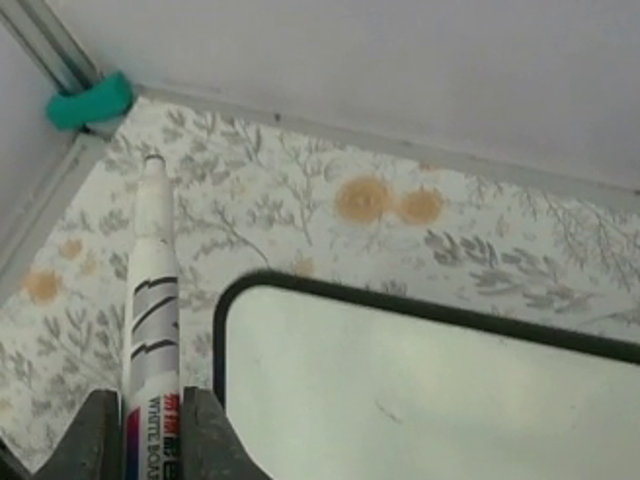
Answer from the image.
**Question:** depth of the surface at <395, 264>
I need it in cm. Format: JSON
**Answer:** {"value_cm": 57.2}

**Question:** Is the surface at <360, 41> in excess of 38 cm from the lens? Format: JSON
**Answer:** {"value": true}

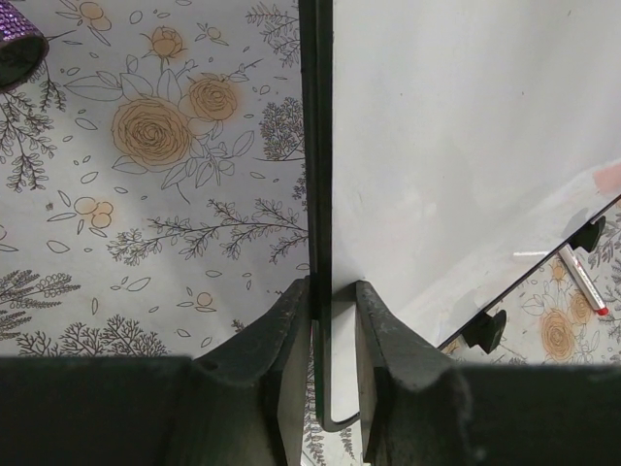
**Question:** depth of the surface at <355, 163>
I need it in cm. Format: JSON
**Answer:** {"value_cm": 11.4}

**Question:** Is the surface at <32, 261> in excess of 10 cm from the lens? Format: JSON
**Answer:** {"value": true}

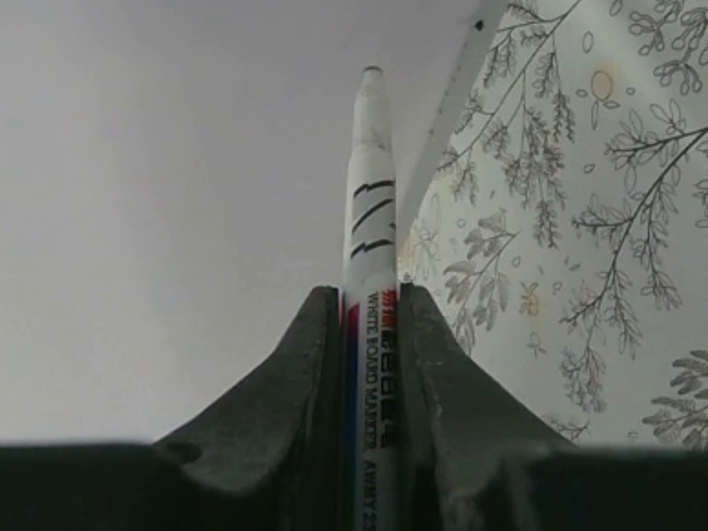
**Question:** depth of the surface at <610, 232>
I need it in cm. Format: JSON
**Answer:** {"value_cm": 24.6}

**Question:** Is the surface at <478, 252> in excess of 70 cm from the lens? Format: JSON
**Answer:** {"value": false}

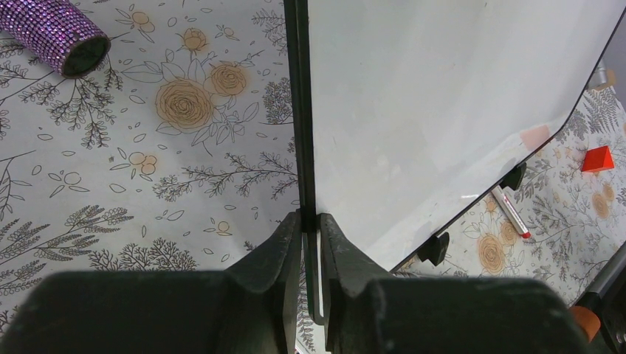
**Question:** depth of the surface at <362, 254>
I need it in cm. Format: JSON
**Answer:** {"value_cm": 9.4}

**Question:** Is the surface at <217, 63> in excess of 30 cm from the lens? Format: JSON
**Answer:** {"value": false}

